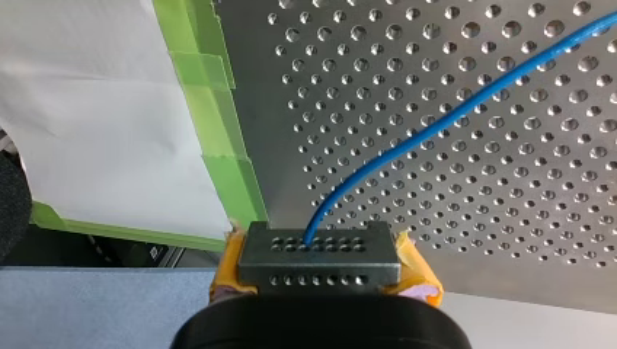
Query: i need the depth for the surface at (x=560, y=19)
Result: Around 22.0 cm
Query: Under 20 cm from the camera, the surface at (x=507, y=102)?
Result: No
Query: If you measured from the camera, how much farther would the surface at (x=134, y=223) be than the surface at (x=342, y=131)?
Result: Around 17.3 cm
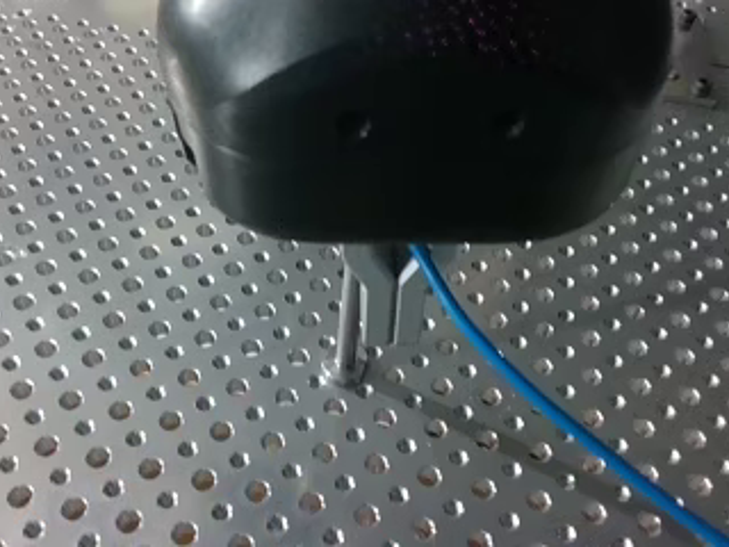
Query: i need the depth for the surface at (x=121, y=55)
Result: Around 41.2 cm
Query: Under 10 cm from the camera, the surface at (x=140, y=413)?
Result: No
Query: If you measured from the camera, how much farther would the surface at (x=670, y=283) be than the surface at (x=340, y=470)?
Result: Around 7.4 cm
